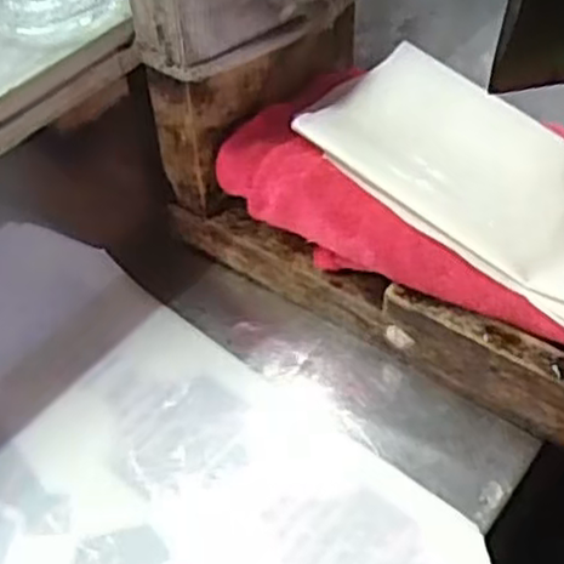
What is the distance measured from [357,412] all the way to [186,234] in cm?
11.9

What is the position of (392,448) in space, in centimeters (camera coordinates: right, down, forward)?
(4.3, 6.4, 34.0)

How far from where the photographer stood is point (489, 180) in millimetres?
366

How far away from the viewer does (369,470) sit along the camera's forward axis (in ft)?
1.093

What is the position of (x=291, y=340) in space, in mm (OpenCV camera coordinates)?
(4, 25, 381)

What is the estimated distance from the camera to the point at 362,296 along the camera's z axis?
0.360 metres

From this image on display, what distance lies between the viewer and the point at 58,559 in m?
0.318

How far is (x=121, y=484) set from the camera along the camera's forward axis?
1.103 feet

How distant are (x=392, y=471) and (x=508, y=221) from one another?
10.9 cm

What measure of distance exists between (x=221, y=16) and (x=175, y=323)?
131mm

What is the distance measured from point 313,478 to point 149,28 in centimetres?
17.9

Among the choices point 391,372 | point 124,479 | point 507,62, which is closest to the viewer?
point 507,62

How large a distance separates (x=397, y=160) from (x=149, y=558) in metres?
0.183

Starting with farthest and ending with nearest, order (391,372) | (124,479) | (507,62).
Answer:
(391,372) → (124,479) → (507,62)

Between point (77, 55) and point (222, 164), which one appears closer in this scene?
point (77, 55)

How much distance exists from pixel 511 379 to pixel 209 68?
0.166 metres

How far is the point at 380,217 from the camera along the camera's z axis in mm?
342

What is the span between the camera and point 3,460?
34.0 centimetres

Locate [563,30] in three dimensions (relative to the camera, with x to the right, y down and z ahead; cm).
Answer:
(10.3, -9.2, 31.3)

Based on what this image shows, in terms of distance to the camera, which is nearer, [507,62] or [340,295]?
[507,62]

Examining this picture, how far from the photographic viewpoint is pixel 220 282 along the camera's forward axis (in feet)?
1.362

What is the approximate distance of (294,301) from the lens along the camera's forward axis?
1.280ft

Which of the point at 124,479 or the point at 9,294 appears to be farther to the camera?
the point at 9,294
